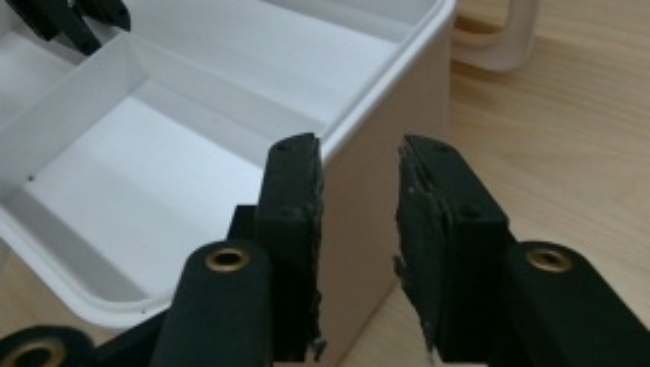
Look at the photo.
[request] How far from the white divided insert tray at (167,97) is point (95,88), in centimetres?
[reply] 2.8
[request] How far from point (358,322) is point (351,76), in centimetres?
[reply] 10.9
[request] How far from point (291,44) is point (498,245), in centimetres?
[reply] 15.8
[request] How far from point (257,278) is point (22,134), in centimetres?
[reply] 15.9
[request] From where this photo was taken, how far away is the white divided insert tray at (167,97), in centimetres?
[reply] 20.7
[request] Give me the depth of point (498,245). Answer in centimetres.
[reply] 7.4
